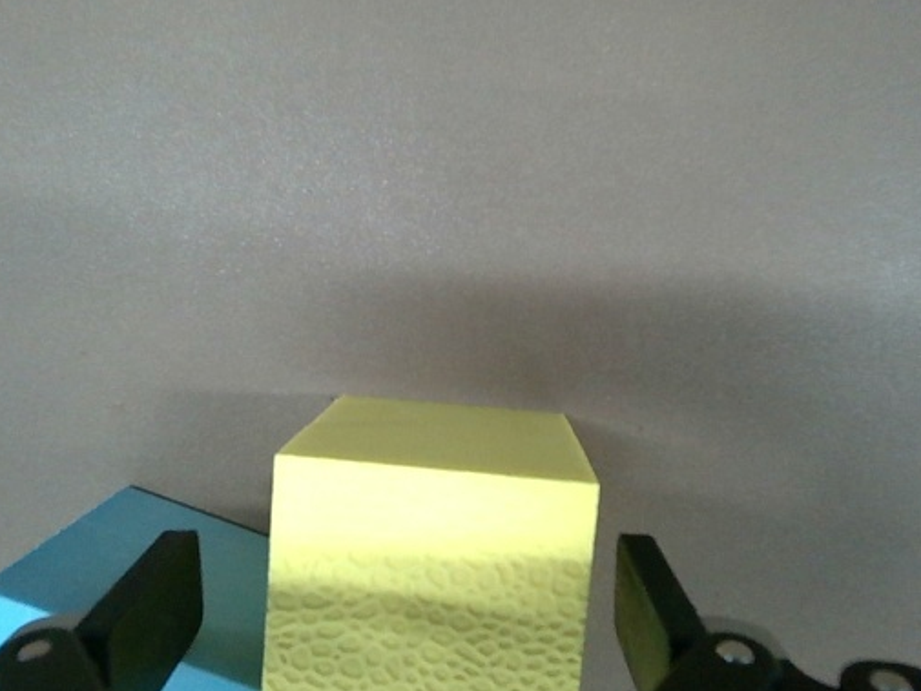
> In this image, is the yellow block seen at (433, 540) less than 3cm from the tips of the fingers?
No
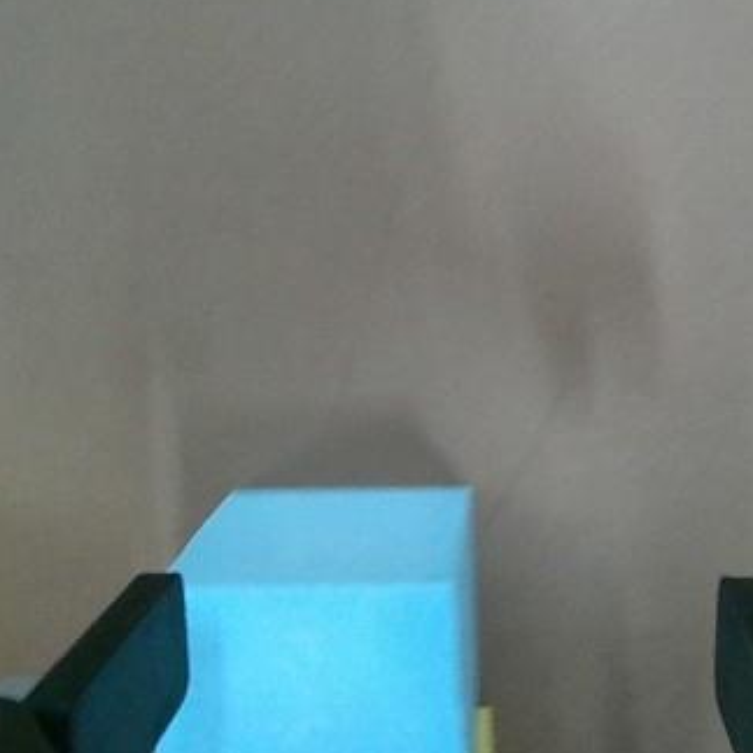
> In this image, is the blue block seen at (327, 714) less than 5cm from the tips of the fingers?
Yes
